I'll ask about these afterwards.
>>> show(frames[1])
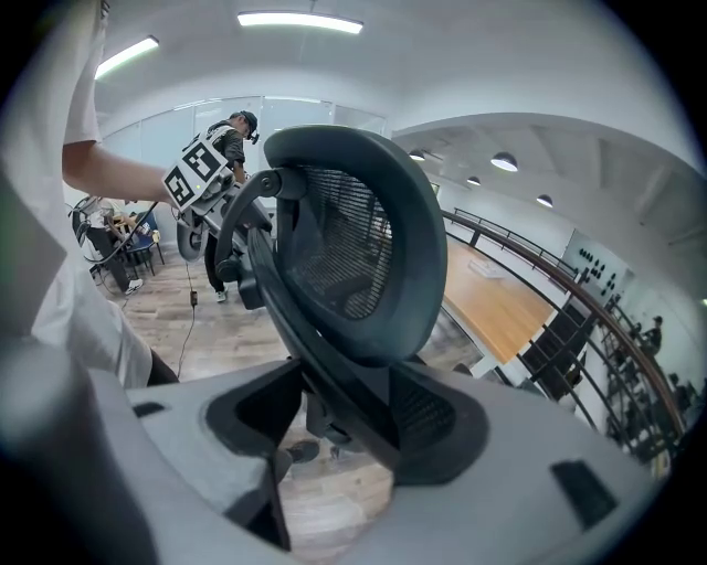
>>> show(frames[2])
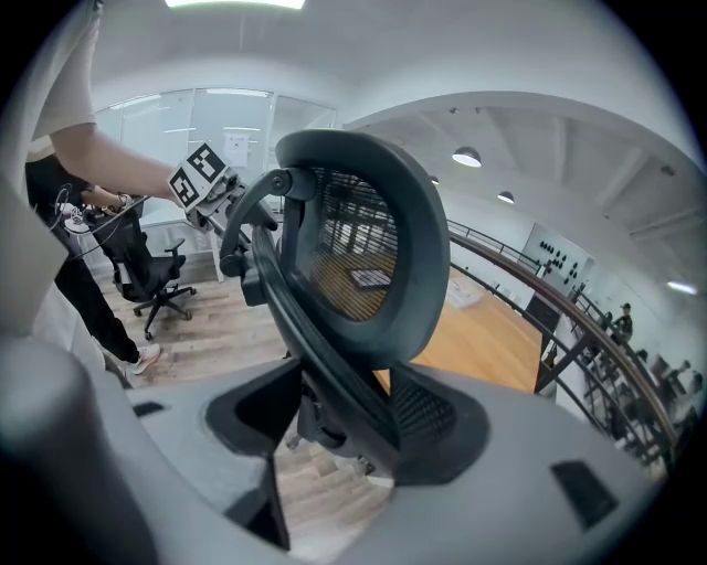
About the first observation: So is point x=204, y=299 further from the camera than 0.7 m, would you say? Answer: Yes
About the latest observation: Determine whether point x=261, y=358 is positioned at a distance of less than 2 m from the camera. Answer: Yes
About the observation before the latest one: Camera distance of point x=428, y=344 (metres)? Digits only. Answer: 1.39
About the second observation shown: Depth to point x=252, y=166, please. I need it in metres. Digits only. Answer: 1.90
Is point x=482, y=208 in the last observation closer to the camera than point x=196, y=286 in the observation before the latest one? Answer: No
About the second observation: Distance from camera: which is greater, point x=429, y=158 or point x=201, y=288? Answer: point x=429, y=158
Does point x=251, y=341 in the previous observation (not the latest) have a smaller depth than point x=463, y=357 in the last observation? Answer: No
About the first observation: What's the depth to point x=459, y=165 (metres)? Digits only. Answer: 4.38
